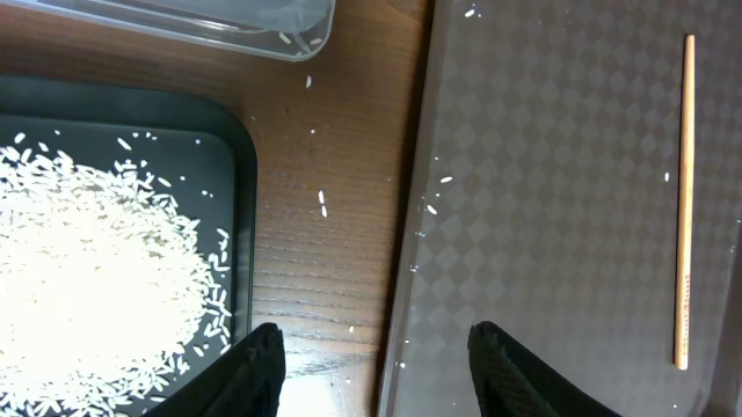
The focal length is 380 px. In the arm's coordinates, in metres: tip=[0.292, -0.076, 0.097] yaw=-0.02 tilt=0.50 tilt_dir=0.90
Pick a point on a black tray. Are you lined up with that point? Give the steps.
Black tray: at (94, 114)
Going straight down, the gripper lands at: (306, 259)
Gap right in the picture: about -0.092 m
Gap up in the picture: about 0.069 m
Picture right, in the arm's axes = (cos(yaw), sin(yaw)) = (cos(-0.02), sin(-0.02)) = (1.000, -0.020)
Picture up, in the arm's axes = (-sin(yaw), cos(yaw)) = (0.020, 1.000)
Move = gap right * picture right + gap up * picture up = -0.092 * (1.000, -0.020) + 0.069 * (0.020, 1.000) = (-0.091, 0.071) m
Target = tip + move = (0.292, -0.076) + (-0.091, 0.071) = (0.201, -0.005) m
Length of the move = sqrt((-0.091)^2 + 0.071^2) = 0.115 m
Lined up (within 0.02 m)? 0.115 >= 0.02, so no
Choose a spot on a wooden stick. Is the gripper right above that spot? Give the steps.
Wooden stick: at (689, 65)
Going straight down, the gripper lands at: (306, 259)
Gap right in the picture: about 0.265 m
Gap up in the picture: about 0.125 m
Picture right, in the arm's axes = (cos(yaw), sin(yaw)) = (cos(-0.02), sin(-0.02)) = (1.000, -0.020)
Picture up, in the arm's axes = (-sin(yaw), cos(yaw)) = (0.020, 1.000)
Move = gap right * picture right + gap up * picture up = 0.265 * (1.000, -0.020) + 0.125 * (0.020, 1.000) = (0.268, 0.120) m
Target = tip + move = (0.292, -0.076) + (0.268, 0.120) = (0.560, 0.044) m
Length of the move = sqrt(0.268^2 + 0.120^2) = 0.294 m
Lined up (within 0.02 m)? 0.294 >= 0.02, so no
